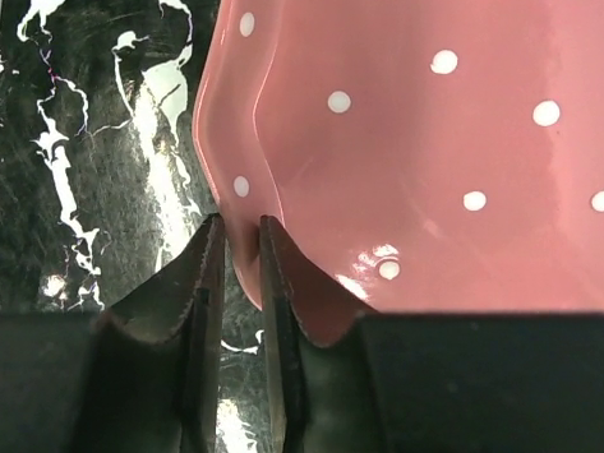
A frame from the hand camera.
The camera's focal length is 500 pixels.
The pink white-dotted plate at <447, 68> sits 141 mm from the camera.
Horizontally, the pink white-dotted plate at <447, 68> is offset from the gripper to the right.
